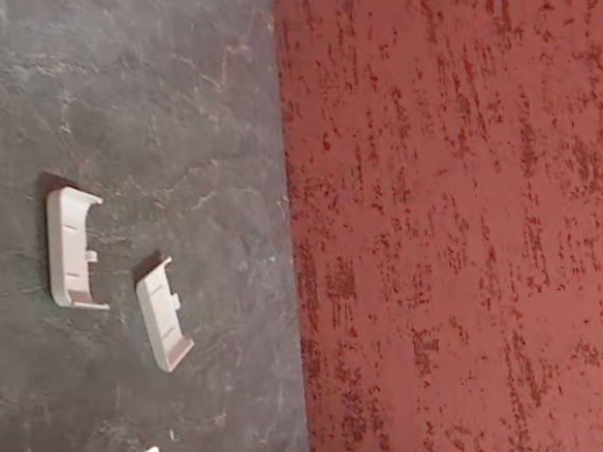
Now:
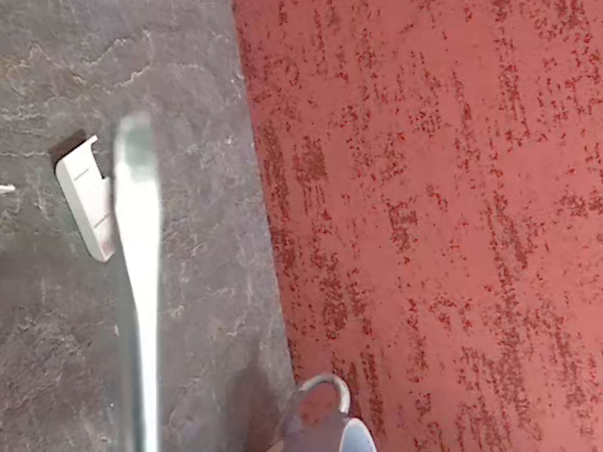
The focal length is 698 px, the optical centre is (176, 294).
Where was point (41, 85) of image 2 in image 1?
[131, 210]
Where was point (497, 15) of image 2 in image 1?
[524, 172]
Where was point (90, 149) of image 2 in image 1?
[164, 268]
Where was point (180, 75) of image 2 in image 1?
[237, 198]
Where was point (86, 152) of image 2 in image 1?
[161, 270]
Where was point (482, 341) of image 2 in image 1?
out of view
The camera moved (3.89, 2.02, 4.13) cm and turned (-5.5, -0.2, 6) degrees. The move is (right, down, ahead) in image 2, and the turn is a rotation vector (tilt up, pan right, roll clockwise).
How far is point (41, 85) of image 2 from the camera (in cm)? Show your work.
Match in image 1: (131, 210)
Lens distortion: small, but non-square pixels can throw off triangulation
Depth ≈ 36.8 cm
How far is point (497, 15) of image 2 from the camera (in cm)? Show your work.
Match in image 1: (524, 172)
Lens distortion: small, but non-square pixels can throw off triangulation
Depth ≈ 59.7 cm
